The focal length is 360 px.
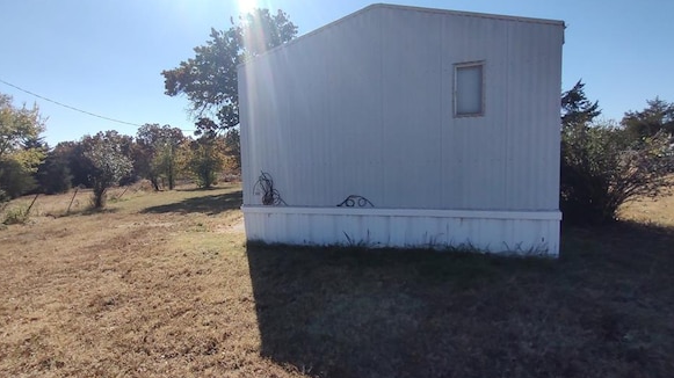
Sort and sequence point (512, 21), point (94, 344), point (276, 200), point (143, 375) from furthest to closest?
point (276, 200)
point (512, 21)
point (94, 344)
point (143, 375)

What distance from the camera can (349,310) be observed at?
11.3 feet

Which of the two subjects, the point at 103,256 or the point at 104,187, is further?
the point at 104,187

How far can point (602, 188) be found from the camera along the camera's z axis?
6.31 meters

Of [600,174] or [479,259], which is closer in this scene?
[479,259]

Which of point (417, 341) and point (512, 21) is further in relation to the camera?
point (512, 21)

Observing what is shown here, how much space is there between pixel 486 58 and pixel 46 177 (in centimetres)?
3390

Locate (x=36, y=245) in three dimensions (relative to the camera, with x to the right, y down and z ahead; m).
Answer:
(-6.26, 1.17, 7.34)

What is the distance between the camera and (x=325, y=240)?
5.54 metres

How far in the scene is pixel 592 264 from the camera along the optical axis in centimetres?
439

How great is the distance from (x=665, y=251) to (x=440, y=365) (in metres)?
4.22

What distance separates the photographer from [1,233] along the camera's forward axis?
8.89 metres

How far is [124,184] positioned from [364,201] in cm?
3140

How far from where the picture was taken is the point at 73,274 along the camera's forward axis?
5.14 metres

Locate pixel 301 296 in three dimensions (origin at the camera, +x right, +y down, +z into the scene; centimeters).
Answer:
(-39, 114, 384)

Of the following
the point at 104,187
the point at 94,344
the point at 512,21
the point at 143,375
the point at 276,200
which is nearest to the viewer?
the point at 143,375

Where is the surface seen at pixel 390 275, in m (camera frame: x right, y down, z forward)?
(0.61, 1.00, 4.22)

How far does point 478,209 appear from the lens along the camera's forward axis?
15.8 feet

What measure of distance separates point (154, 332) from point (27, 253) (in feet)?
17.7

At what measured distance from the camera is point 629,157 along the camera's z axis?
6.12m

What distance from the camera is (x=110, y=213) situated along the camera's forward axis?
1213 cm

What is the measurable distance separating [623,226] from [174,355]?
7049mm

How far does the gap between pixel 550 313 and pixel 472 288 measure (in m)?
0.72
